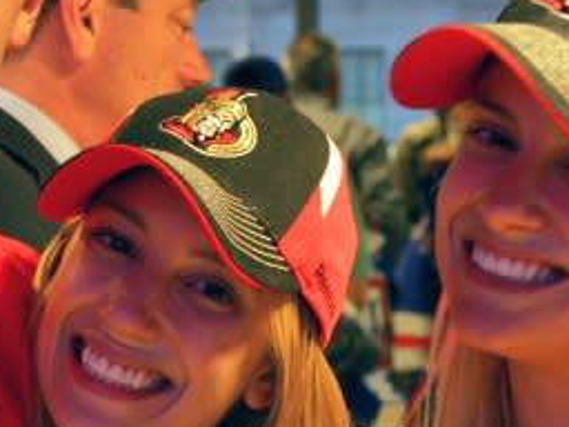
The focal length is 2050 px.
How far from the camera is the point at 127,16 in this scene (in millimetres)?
3024

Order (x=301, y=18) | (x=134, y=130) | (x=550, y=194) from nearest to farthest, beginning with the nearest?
(x=550, y=194), (x=134, y=130), (x=301, y=18)

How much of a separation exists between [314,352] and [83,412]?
0.85ft

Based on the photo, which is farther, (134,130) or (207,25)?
(207,25)

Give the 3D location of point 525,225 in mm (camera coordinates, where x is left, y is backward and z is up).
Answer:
(-198, -1690, -10)

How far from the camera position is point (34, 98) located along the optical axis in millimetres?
2924

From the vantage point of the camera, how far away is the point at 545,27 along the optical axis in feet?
5.68

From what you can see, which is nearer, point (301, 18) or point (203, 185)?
point (203, 185)

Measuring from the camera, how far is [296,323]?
2.02 meters

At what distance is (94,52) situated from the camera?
300cm

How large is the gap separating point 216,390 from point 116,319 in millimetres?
123

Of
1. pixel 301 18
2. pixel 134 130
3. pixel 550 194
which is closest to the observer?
pixel 550 194

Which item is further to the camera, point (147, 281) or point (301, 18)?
point (301, 18)

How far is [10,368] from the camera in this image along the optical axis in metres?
2.02

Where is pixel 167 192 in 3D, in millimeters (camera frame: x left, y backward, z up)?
(114, -1993, 21)

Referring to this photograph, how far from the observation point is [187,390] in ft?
6.41

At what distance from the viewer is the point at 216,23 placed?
34.5ft

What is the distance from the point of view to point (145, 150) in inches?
77.7

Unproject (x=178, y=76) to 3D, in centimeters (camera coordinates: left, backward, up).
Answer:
(16, -317, 21)

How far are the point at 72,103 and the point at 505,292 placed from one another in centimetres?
137

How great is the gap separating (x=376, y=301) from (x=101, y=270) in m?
4.97

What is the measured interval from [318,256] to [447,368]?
192mm

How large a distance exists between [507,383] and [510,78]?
0.28 metres
